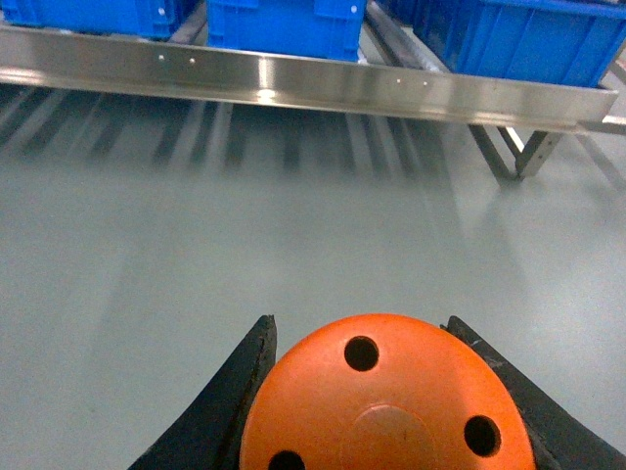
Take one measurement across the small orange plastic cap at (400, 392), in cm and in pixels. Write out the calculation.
Physical span ≈ 4.5 cm
Endpoints: (258, 392), (507, 392)
Apparent span = 507 - 258 = 249 px
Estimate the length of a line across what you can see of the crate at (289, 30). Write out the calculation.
Physical span ≈ 30.0 cm
Endpoints: (209, 30), (360, 30)
Apparent span = 360 - 209 = 151 px
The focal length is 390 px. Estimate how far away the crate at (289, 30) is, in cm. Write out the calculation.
Distance = focal length * physical span / apparent span = 390 * 30.0 / 151 = 77.5 cm
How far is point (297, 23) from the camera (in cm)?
77.8
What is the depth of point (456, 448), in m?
0.068
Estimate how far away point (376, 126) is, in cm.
133.6
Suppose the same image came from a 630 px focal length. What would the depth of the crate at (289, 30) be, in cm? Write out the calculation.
Distance = focal length * physical span / apparent span = 630 * 30.0 / 151 = 125.2 cm
